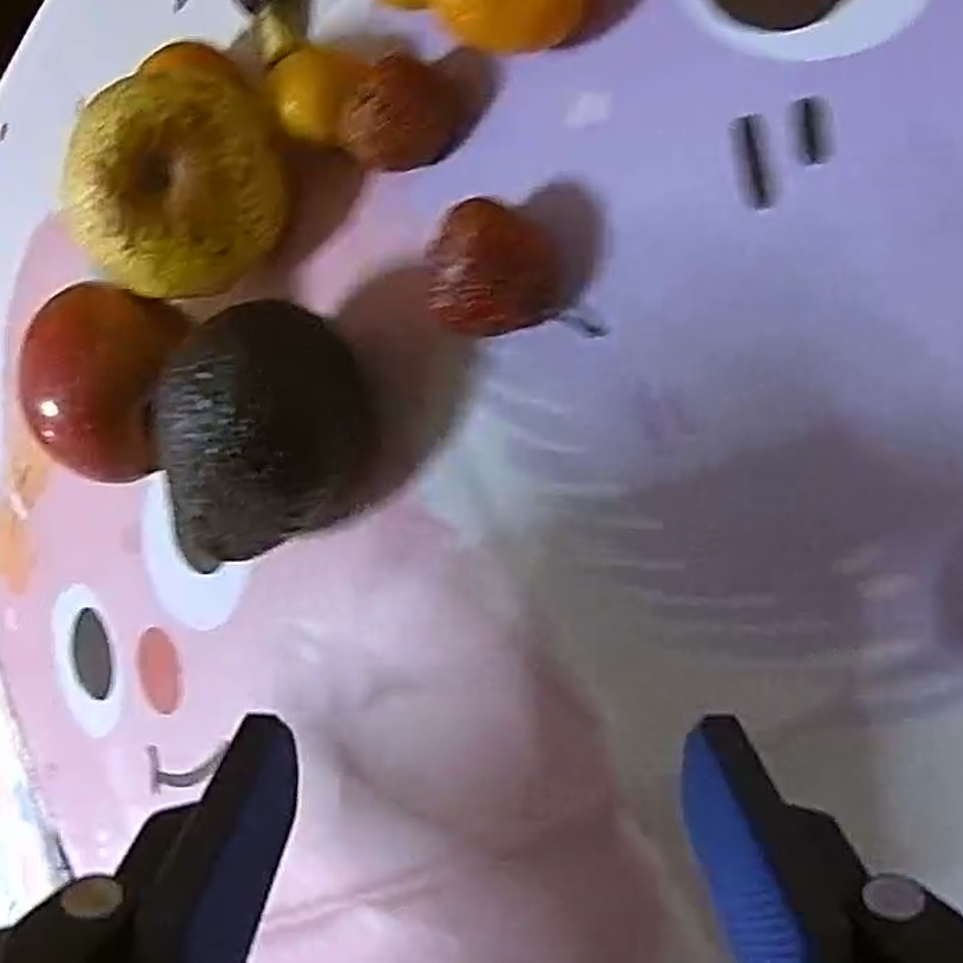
Suppose the image is rotated 180 degrees. Which of the strawberry at (x=489, y=264) or the dark avocado would end up nearer the bottom edge?
The strawberry
Would the strawberry at (x=489, y=264) overhang the gripper more than the yellow pear-like apple at (x=179, y=190) does?
No
Would a coin placed midway between the dark avocado and the red apple at (x=92, y=381) be on the right of the red apple at (x=92, y=381) in the photo?
Yes
If the camera wanted to lean toward the dark avocado, which way would it lean, left or right?
Left
Would swinging the camera right bring the red apple at (x=92, y=381) closer to the middle of the image?
No
